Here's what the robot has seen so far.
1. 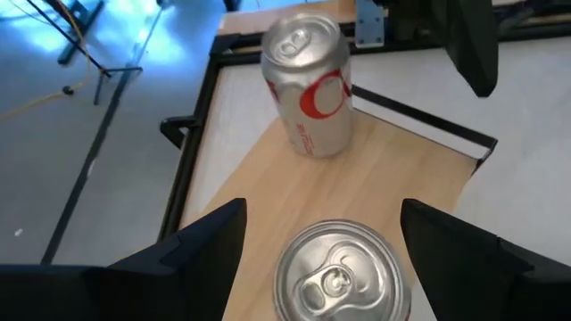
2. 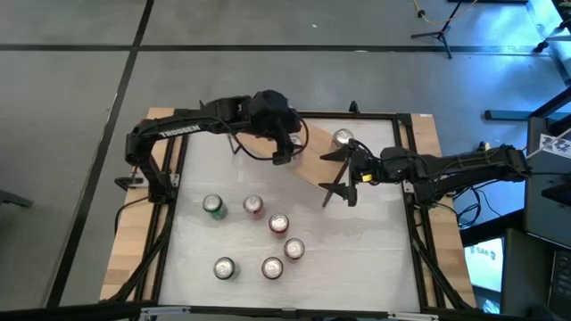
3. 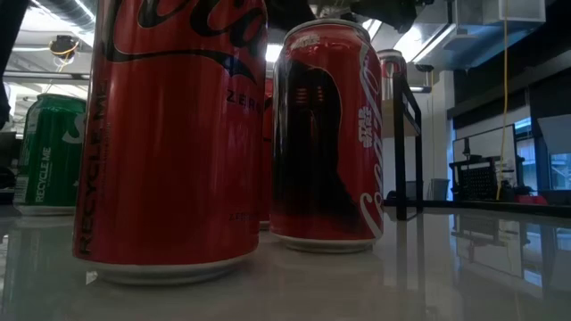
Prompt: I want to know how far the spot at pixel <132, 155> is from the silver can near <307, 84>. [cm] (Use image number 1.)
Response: Around 173.6 cm.

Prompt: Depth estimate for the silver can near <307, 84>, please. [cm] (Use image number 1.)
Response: Around 19.3 cm.

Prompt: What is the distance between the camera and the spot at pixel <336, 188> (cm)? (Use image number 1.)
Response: Around 26.8 cm.

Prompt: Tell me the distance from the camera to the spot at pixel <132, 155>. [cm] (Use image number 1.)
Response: Around 166.7 cm.

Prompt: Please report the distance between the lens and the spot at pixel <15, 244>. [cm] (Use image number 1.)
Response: Around 155.9 cm.

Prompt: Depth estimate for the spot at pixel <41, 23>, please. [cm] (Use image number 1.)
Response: Around 257.4 cm.

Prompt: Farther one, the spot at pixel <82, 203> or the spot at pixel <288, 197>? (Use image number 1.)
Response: The spot at pixel <82, 203>.

